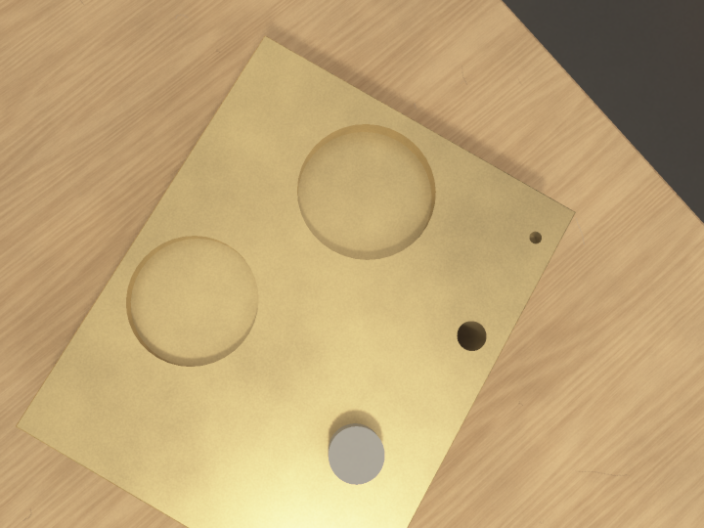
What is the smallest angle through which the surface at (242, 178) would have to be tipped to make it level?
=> About 0°.
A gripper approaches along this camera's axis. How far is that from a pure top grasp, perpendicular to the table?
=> About 8°.
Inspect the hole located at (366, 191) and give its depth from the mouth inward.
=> About 0.9 cm.
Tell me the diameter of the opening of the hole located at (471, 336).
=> About 1.1 cm.
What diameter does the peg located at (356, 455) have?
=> About 2.0 cm.
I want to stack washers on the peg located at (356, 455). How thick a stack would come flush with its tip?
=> About 1.1 cm.
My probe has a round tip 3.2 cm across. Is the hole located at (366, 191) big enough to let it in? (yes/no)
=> Yes.
